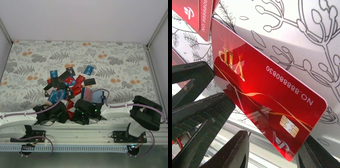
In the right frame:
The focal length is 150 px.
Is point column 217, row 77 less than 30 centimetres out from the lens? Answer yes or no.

yes

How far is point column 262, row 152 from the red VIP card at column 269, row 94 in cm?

8.6 centimetres

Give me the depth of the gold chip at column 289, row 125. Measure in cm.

7.3 centimetres

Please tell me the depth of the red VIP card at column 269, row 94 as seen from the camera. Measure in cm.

7.8 centimetres

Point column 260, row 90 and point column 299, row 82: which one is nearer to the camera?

point column 299, row 82

